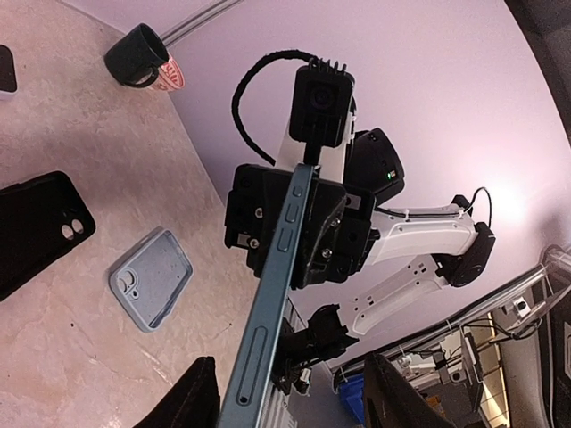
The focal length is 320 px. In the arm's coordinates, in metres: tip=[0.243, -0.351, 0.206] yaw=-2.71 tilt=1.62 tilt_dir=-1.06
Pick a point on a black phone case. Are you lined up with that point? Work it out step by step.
Black phone case: pixel (45, 204)
Going straight down, the gripper lands at: (32, 426)
Gap right in the image ≈ -0.118 m, ignoring height (the point only appears right of the landing spot because of the viewpoint)
Gap up in the image ≈ 0.151 m
Image right, in the arm's axes = (cos(yaw), sin(yaw)) = (cos(-2.71), sin(-2.71)) = (-0.908, -0.418)
Image up, in the arm's axes = (-sin(yaw), cos(yaw)) = (0.418, -0.908)
Move = gap right · image right + gap up · image up = -0.118 · (-0.908, -0.418) + 0.151 · (0.418, -0.908) = (0.170, -0.088) m
New position = tip + move = (0.243, -0.351) + (0.170, -0.088) = (0.413, -0.439) m
Length of the move = √(0.170² + (-0.088)²) = 0.191 m
Lined up (within 0.02 m)? 0.191 ≥ 0.02, so no
